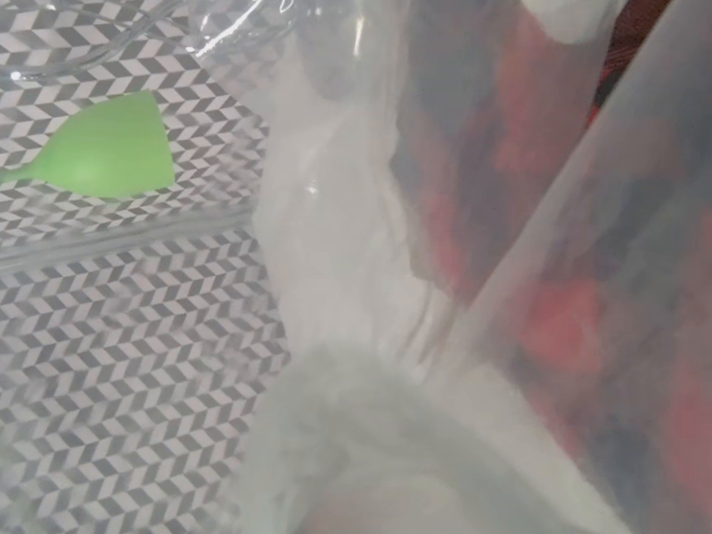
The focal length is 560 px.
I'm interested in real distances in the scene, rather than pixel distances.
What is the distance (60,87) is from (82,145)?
0.449 ft

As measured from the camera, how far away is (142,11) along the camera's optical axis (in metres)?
0.503

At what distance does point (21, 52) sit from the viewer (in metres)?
0.472

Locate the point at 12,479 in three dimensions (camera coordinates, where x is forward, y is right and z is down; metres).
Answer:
(0.687, -0.462, 0.269)

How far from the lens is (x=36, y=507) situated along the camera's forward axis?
2.266 ft

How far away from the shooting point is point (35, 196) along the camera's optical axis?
2.264 feet

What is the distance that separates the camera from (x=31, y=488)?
2.274 ft

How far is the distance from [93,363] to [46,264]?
16.4 cm

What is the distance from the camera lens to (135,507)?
0.746 metres

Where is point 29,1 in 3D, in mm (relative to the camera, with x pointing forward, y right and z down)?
(432, -286, -219)

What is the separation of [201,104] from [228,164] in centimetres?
16.3

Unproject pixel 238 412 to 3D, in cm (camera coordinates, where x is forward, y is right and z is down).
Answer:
(84.8, -18.4, 20.7)

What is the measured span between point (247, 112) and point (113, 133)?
11.69 inches

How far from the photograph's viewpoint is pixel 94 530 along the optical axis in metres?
0.714

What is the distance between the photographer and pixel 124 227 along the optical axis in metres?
0.847

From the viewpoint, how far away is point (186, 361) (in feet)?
2.743
